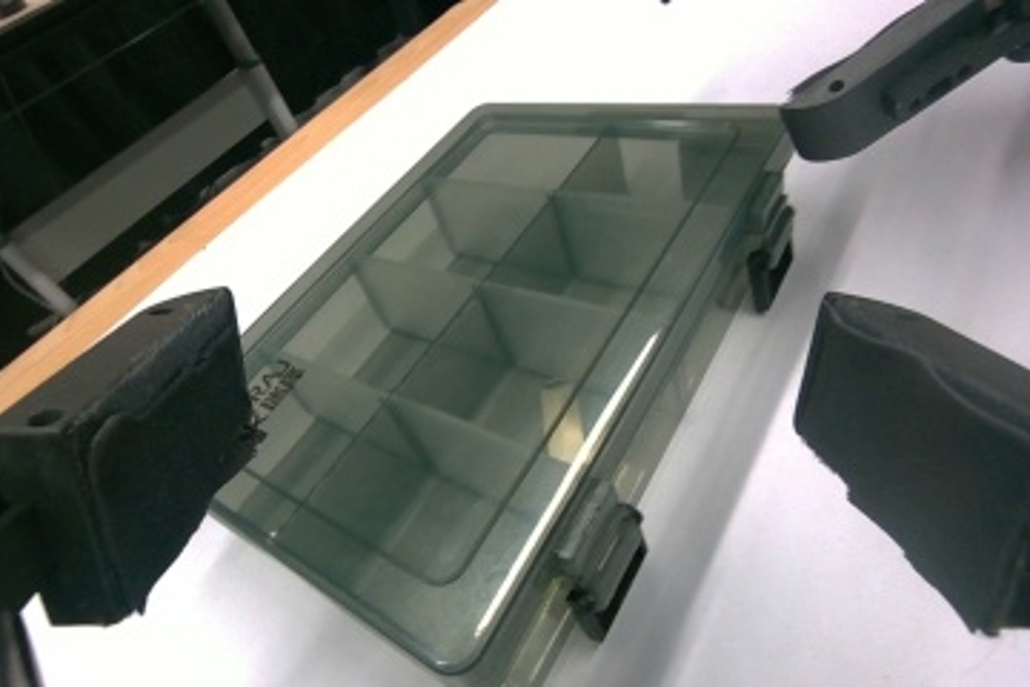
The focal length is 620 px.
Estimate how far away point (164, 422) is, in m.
0.075
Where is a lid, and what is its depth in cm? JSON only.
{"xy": [450, 353], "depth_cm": 19.5}
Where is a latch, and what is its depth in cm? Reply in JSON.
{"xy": [602, 551], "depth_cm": 13.8}
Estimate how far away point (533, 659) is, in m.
0.144
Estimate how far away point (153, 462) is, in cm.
7.3
